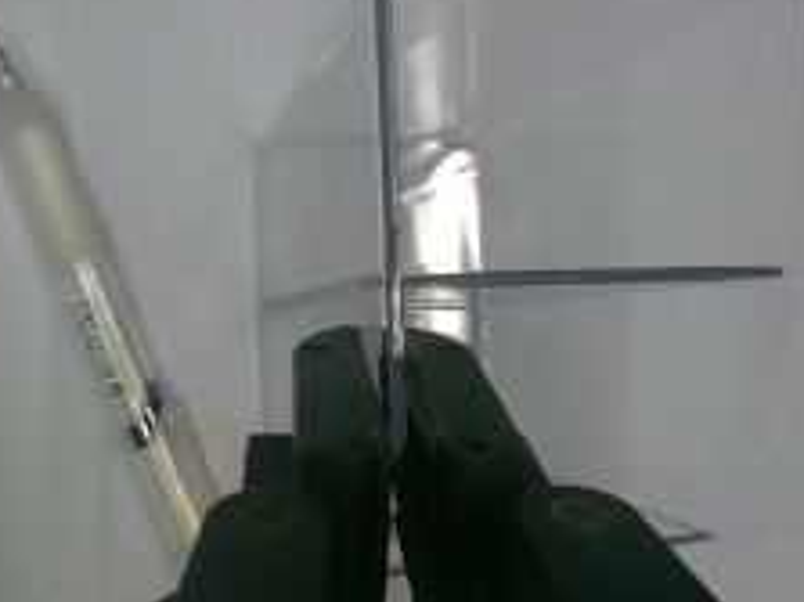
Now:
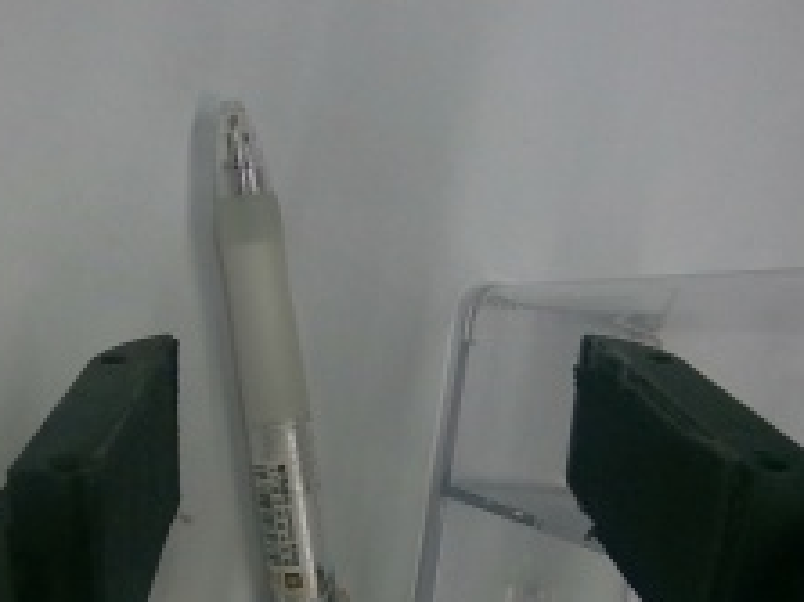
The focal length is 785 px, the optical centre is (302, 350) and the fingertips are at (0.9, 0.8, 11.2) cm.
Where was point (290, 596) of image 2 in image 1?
[117, 401]
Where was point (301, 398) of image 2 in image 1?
[97, 244]
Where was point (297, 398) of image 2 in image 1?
[90, 244]
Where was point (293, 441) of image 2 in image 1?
[92, 278]
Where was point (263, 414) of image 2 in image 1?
[63, 262]
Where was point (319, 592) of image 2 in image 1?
[142, 397]
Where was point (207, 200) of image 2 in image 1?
out of view
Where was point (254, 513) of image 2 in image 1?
[78, 339]
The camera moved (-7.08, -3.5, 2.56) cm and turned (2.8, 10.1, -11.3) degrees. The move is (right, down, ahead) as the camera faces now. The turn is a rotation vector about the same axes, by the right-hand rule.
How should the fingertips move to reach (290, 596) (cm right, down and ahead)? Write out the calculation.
Same point in image 1: (117, 401)
Lens distortion: small
With the camera's turn undone = (117, 401) rotated by (-2.8, -10.1, 11.3) degrees = (-48, 390)
Parallax in x = -48 - 290 = -338 px
Pixels from centre = -48 - 302 = -350 px
Depth = (focal length * move right - pixels from centre * move ahead) / parallax = (785 * (-7.08) - (-350) * 2.56) / (-338) = (-5557.8 - (-896)) / (-338) = -4661.8 / (-338) = 13.8 cm
Right of the camera = (x - centre x) * depth / focal length = (290 - 302) * 13.8 / 785 = -0.2 cm
Down from the camera = (y - centre y) * depth / focal length = (596 - 350) * 13.8 / 785 = 4.3 cm
From the fingertips = (right, down, depth) - fingertips = (-0.2, 4.3, 13.8) - (0.9, 0.8, 11.2) = (-1.1, 3.5, 2.6) cm
Between the fingers? no
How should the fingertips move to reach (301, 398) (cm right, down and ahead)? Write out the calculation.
Same point in image 1: (97, 244)
Lens distortion: small
With the camera's turn undone = (97, 244) rotated by (-2.8, -10.1, 11.3) degrees = (-34, 223)
Parallax in x = -34 - 301 = -335 px
Pixels from centre = -34 - 302 = -336 px
Depth = (focal length * move right - pixels from centre * move ahead) / parallax = (785 * (-7.08) - (-336) * 2.56) / (-335) = (-5557.8 - (-860.16)) / (-335) = -4697.64 / (-335) = 14.0 cm
Right of the camera = (x - centre x) * depth / focal length = (301 - 302) * 14.0 / 785 = 0.0 cm
Down from the camera = (y - centre y) * depth / focal length = (398 - 350) * 14.0 / 785 = 0.9 cm
From the fingertips = (right, down, depth) - fingertips = (0.0, 0.9, 14.0) - (0.9, 0.8, 11.2) = (-0.9, 0.1, 2.8) cm
Between the fingers? no
